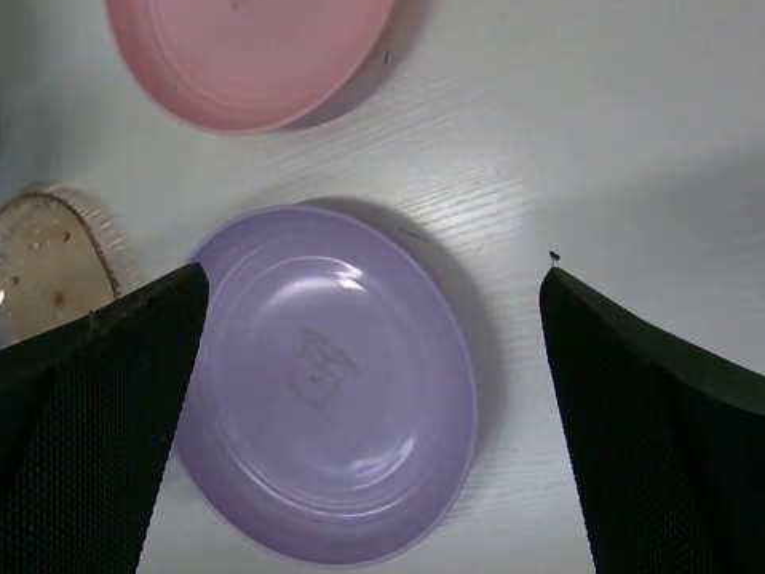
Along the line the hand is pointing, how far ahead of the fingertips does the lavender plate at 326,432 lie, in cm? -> 4.8
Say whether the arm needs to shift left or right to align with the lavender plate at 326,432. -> left
